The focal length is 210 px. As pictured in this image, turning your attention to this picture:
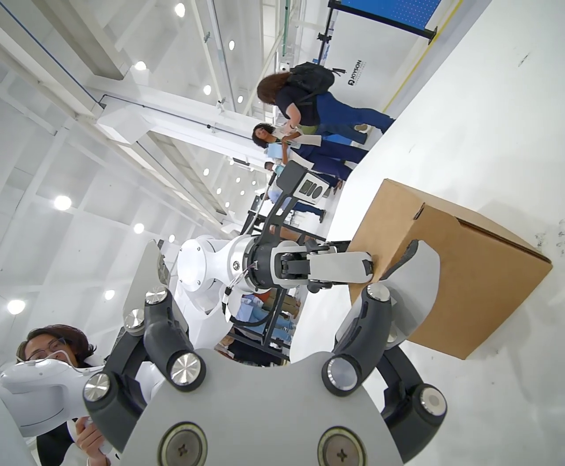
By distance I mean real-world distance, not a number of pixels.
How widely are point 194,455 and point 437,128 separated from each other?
14.55 inches

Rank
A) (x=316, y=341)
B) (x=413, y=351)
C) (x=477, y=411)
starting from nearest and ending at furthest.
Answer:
(x=477, y=411), (x=413, y=351), (x=316, y=341)

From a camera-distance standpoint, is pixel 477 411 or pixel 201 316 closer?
pixel 477 411

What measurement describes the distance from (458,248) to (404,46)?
3.357 metres

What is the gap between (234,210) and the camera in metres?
4.916

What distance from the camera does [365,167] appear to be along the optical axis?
54.4 cm

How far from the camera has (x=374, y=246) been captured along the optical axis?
0.147 metres

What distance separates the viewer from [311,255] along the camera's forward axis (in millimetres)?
171

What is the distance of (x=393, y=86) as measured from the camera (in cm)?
270.9

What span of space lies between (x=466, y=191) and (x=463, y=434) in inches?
7.25

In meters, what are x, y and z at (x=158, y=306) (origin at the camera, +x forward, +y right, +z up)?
(0.081, -0.041, -0.029)

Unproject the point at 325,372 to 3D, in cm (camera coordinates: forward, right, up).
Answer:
(5.7, 1.6, -3.9)

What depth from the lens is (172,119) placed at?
2.463 m

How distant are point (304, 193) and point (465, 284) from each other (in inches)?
6.76

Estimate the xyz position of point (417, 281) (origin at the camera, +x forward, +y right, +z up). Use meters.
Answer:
(0.078, 0.057, -0.020)

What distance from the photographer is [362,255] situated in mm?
142

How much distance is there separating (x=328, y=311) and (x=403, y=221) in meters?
0.400

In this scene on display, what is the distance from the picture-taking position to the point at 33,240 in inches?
87.93

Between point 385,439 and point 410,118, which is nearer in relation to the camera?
point 385,439

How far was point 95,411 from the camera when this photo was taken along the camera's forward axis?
2.26 inches

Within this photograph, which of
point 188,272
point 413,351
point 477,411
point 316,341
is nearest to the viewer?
point 477,411

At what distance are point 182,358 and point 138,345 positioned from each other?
0.031 m
